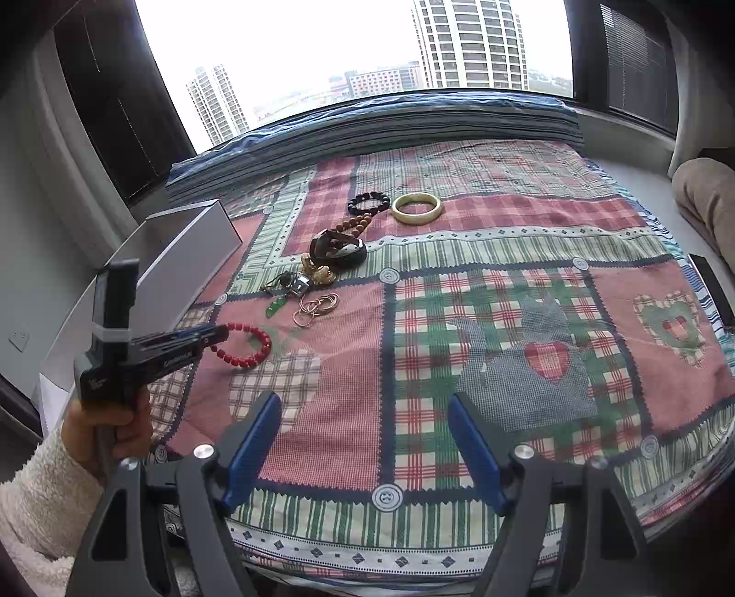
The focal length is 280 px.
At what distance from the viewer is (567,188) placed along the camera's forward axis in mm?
372

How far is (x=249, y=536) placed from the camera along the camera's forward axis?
0.569ft

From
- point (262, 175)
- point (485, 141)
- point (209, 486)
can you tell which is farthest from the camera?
point (262, 175)

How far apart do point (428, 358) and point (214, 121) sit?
0.959 metres

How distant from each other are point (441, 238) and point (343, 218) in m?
0.173

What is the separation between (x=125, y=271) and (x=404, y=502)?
0.276 m

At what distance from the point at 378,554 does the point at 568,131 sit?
86.3 cm

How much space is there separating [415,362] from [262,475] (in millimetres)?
174

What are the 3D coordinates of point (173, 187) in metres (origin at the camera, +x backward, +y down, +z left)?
(-0.670, -0.408, 0.595)

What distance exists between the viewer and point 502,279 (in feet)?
0.938

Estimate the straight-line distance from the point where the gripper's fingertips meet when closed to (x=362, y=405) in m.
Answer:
0.117

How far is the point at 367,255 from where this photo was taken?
0.362 meters

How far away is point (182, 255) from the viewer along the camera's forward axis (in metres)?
0.360

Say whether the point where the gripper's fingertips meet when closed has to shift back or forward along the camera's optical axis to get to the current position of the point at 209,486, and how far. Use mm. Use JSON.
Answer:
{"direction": "back", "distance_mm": 69}

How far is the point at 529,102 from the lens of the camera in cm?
44.3

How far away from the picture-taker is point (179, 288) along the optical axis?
0.369 metres

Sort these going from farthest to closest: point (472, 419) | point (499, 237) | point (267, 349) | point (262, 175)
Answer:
point (262, 175), point (499, 237), point (267, 349), point (472, 419)

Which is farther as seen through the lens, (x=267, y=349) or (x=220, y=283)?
(x=220, y=283)

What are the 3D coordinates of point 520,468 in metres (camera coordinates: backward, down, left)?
(-0.065, 0.044, -0.046)

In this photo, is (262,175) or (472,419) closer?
(472,419)

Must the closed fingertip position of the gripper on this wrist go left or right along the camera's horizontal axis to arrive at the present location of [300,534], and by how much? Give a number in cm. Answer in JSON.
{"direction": "left", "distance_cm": 5.1}

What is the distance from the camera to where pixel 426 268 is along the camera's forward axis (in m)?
0.321

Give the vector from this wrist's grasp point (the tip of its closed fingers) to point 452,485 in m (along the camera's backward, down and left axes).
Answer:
(-0.046, 0.088, -0.065)

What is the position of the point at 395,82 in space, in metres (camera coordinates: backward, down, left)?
(-0.563, -0.635, -0.086)

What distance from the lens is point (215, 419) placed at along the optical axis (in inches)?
10.21

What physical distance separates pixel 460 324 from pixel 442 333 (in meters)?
0.021

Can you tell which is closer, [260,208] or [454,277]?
[454,277]
